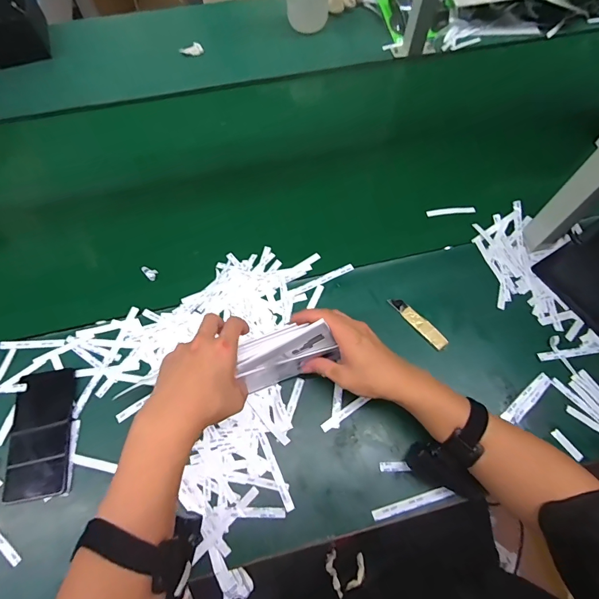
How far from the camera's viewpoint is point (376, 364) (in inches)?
16.94

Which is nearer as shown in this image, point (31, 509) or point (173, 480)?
point (173, 480)

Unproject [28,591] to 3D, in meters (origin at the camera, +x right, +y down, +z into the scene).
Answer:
(-0.306, 0.330, 0.416)

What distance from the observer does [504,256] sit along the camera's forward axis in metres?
0.61

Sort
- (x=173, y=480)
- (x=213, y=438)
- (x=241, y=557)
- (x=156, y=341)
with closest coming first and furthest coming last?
(x=173, y=480) < (x=241, y=557) < (x=213, y=438) < (x=156, y=341)

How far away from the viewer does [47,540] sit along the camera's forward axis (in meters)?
0.44

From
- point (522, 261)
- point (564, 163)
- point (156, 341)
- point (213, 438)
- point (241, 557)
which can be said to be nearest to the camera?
point (241, 557)

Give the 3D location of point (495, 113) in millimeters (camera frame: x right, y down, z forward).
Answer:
(507, -481, 952)

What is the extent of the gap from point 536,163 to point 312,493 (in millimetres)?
915

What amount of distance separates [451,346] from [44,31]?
1.17 metres

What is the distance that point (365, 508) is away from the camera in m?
0.46

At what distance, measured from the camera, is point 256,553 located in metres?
0.43

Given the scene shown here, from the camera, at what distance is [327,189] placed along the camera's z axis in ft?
3.83

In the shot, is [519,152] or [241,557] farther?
[519,152]

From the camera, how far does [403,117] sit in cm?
98.5

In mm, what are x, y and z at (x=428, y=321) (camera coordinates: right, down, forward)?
(196, 33, 559)

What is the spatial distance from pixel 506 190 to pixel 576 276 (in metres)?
0.51

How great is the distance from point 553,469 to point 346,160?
0.94 metres

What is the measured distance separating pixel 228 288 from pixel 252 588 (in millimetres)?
443

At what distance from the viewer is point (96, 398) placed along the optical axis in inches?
20.26

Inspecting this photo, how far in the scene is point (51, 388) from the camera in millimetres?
516

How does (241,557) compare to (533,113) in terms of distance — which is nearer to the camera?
(241,557)

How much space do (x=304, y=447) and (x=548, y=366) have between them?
0.37 meters
